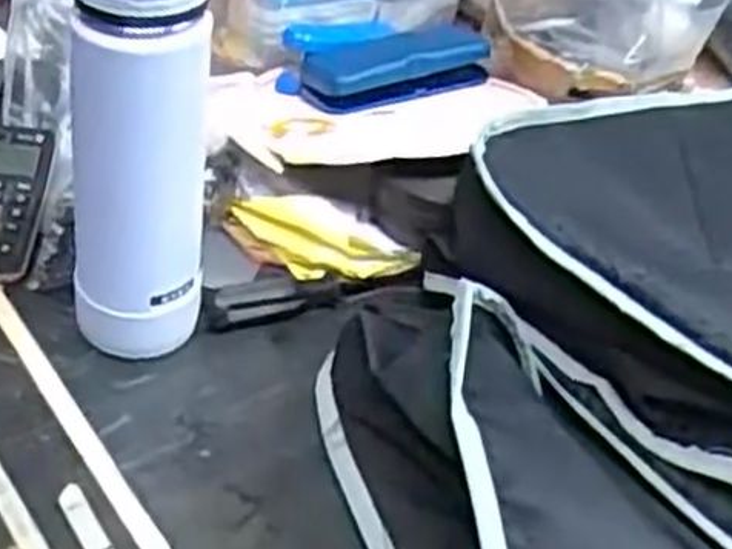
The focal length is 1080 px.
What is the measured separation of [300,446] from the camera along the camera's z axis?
0.609 m

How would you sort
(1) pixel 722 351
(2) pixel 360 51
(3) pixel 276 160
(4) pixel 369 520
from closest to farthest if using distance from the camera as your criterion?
(1) pixel 722 351, (4) pixel 369 520, (3) pixel 276 160, (2) pixel 360 51

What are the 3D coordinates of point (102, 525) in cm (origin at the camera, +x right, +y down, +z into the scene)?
(-13.5, 12.8, 55.5)

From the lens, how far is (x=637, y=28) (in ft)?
2.797

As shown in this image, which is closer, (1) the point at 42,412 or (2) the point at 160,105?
(2) the point at 160,105

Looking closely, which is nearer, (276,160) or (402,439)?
(402,439)

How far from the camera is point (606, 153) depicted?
0.663m

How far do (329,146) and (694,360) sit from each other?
0.328m

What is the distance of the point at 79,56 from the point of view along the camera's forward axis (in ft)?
1.769

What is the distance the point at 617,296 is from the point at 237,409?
223 millimetres

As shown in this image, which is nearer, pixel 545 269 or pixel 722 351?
pixel 722 351

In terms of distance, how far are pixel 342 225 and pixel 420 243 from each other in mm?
57

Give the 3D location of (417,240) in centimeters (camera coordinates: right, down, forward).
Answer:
(3.5, -2.4, 74.8)

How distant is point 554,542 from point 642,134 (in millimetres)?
304

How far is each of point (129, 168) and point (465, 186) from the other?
20.1cm

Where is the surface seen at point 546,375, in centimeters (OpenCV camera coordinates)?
(9.5, 5.3, 58.8)

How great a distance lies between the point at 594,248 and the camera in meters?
0.581

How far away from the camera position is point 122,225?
1.966 ft

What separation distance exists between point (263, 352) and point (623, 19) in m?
0.427

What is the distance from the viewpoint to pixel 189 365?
0.658 meters

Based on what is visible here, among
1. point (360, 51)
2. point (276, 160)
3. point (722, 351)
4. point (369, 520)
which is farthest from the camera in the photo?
point (360, 51)

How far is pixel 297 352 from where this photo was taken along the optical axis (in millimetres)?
668

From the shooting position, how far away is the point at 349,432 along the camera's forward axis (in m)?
0.612
